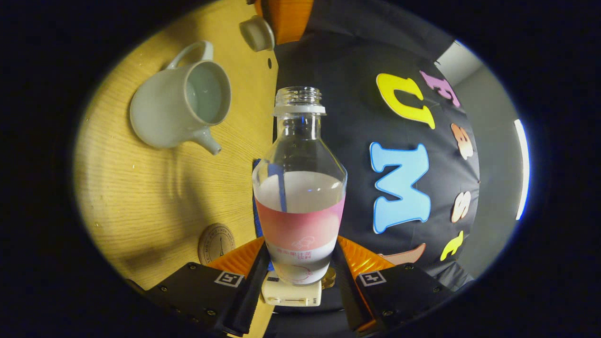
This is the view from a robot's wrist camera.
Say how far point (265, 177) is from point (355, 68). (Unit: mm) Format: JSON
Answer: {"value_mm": 736}
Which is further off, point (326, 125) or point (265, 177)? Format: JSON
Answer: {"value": "point (326, 125)"}
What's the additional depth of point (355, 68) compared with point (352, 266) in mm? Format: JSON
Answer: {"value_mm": 438}
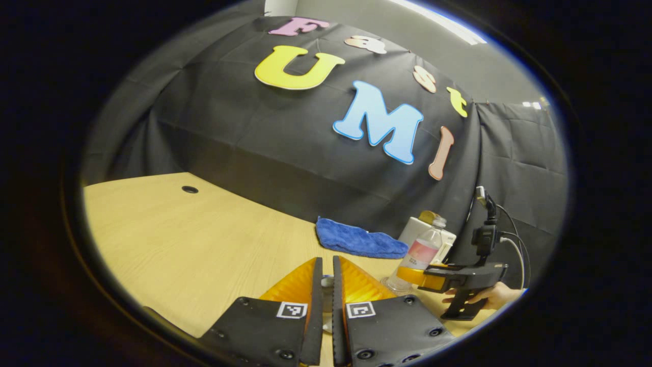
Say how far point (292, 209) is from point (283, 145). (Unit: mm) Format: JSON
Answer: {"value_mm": 270}
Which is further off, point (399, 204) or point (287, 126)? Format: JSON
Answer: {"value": "point (399, 204)"}
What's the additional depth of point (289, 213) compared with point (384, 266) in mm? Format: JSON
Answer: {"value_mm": 190}
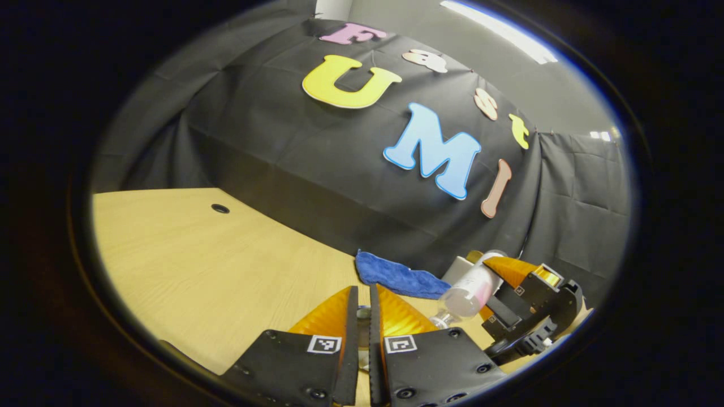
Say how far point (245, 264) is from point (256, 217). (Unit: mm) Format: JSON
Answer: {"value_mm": 300}
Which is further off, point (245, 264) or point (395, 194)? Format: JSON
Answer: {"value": "point (395, 194)"}
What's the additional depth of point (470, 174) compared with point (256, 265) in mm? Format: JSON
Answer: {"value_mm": 367}
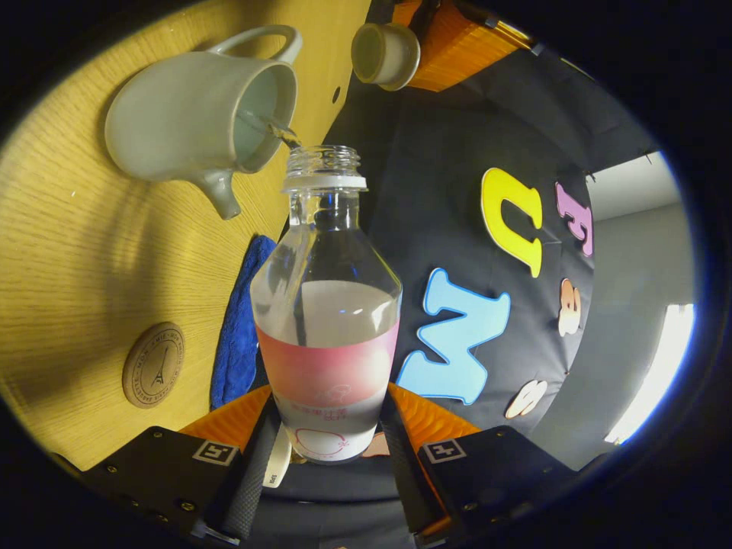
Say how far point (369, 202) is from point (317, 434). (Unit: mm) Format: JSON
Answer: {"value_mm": 542}
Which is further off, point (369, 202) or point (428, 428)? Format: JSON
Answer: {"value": "point (369, 202)"}
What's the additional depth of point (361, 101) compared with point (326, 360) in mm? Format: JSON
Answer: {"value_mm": 422}
